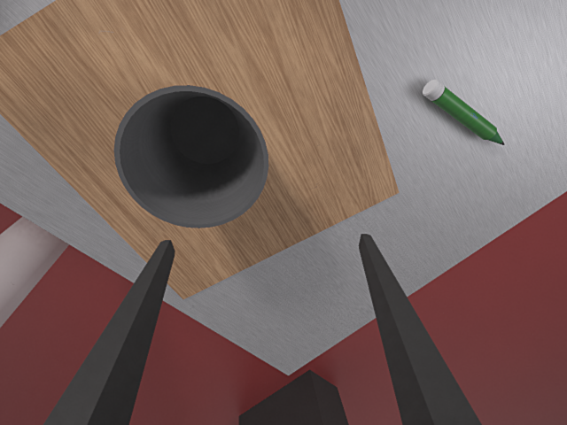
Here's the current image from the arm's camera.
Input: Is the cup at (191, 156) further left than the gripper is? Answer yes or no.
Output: Yes.
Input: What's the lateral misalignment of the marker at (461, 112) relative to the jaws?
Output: Right by 17.4 centimeters.
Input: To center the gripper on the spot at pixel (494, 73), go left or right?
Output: Right.
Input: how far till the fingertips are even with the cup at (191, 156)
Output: 15.0 centimeters.
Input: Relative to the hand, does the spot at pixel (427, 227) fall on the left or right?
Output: Right.
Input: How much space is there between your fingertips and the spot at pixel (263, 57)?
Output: 18.1 centimeters.
